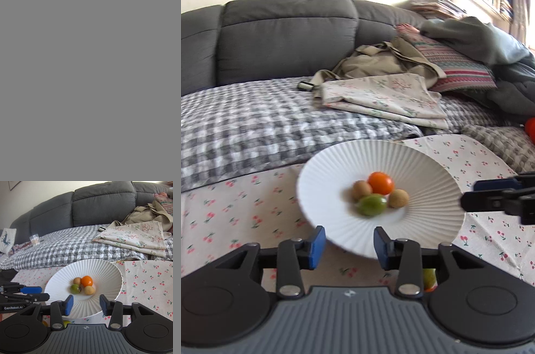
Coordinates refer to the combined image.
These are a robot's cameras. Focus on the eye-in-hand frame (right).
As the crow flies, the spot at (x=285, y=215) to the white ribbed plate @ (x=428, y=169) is 21.7 cm.
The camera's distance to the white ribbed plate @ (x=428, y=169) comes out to 29.8 cm.
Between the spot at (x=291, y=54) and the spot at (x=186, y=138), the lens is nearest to the spot at (x=186, y=138).
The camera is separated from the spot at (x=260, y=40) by 57.0 cm.
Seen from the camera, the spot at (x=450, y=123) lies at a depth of 48.1 cm.
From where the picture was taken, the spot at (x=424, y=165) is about 30.4 cm away.
